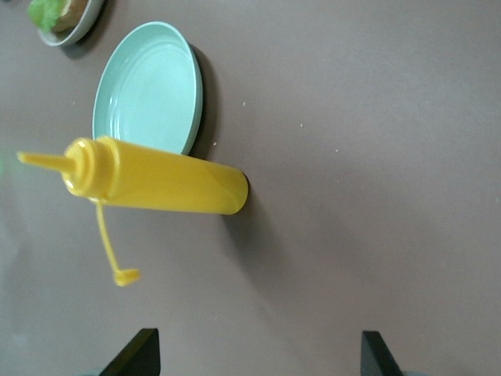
1. What horizontal-and-vertical displacement aligns the gripper with the mint-green plate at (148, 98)? Answer in cm.
15.6 to the left, then 17.0 up
2. What is the full left/right, up/down, forward/back move of the jaws toward the yellow squeeze bottle? Answer in cm.
10.0 to the left, then 7.9 up, then 6.7 forward
3. How far away along the pointing direction is the mint-green plate from the gripper fingertips? Answer in cm. Number only.
28.0
